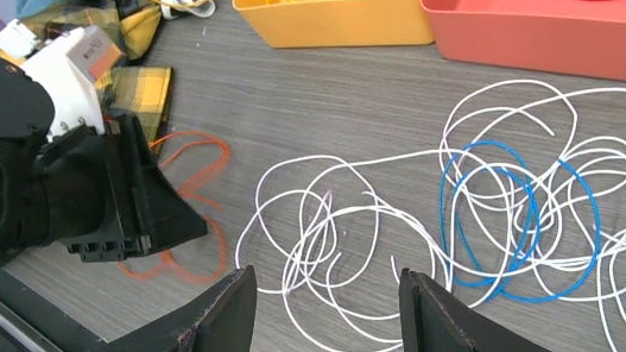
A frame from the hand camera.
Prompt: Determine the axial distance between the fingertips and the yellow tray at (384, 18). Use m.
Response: 0.276 m

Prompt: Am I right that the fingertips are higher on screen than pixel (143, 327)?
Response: yes

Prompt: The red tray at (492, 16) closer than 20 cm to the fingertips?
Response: no

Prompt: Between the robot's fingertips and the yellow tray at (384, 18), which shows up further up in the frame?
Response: the yellow tray at (384, 18)

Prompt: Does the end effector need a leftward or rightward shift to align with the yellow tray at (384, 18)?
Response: right

